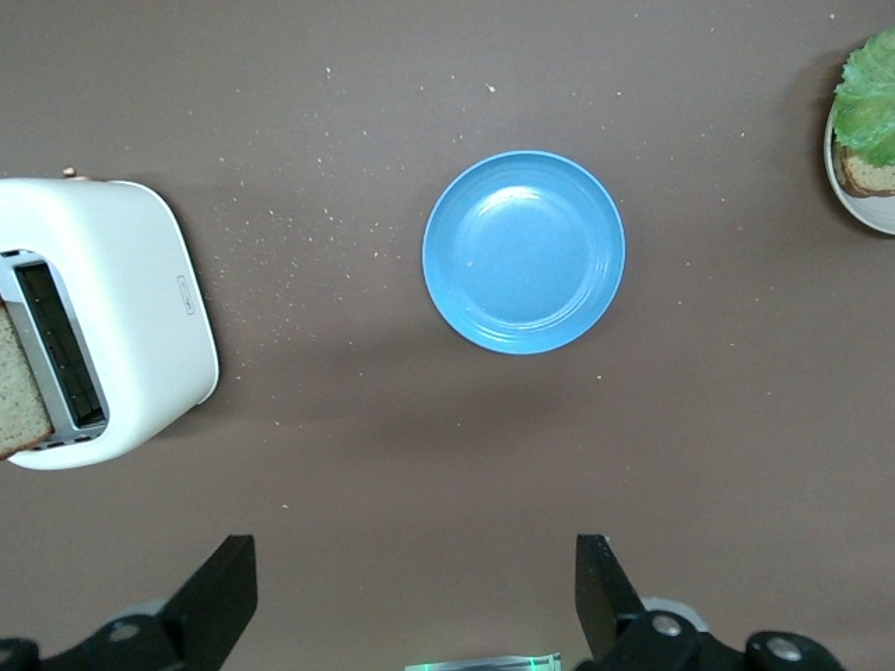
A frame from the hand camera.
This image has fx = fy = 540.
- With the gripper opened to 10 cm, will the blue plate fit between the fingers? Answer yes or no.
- no
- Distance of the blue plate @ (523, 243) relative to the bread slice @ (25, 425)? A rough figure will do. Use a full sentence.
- The bread slice @ (25, 425) and the blue plate @ (523, 243) are 44 cm apart.
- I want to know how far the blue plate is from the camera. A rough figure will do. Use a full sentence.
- The camera sees the blue plate at a depth of 54 cm.
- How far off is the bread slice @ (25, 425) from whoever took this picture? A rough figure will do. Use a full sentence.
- From the viewpoint of this photo, the bread slice @ (25, 425) is 40 cm away.
